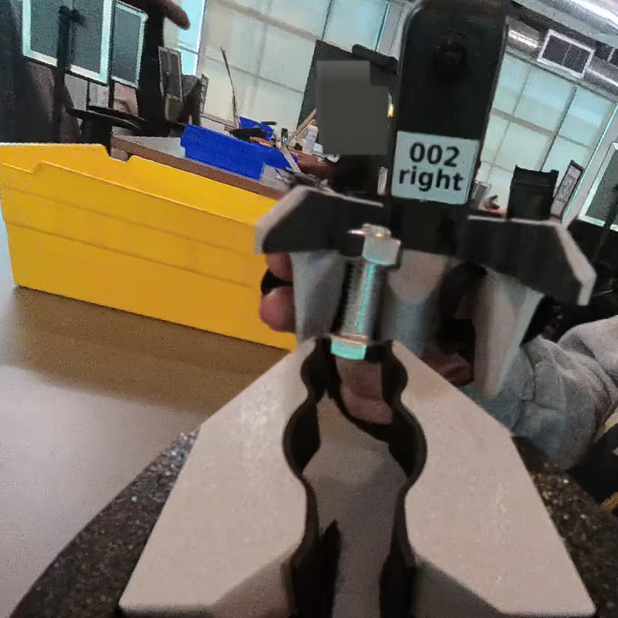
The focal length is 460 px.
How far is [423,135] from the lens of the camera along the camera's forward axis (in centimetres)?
23.3

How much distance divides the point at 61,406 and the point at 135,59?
2.669 metres

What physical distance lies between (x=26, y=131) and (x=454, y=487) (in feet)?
7.237

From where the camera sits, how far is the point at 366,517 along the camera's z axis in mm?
238

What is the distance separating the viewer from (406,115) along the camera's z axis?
231 millimetres

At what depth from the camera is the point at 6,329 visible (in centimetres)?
34.3

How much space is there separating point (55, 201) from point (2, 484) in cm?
23.8

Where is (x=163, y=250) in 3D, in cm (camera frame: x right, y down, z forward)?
(-11.1, -4.0, 39.6)

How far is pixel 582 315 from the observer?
1974 millimetres

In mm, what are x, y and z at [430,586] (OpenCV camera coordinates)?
(19, 42, 61)

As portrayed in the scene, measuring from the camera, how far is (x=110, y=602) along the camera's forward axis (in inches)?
2.38

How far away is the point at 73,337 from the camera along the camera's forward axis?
0.356 m

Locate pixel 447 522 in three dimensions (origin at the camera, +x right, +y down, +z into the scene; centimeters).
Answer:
(2.3, 3.6, 6.8)

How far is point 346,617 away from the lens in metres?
0.175

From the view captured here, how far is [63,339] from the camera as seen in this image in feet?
1.146
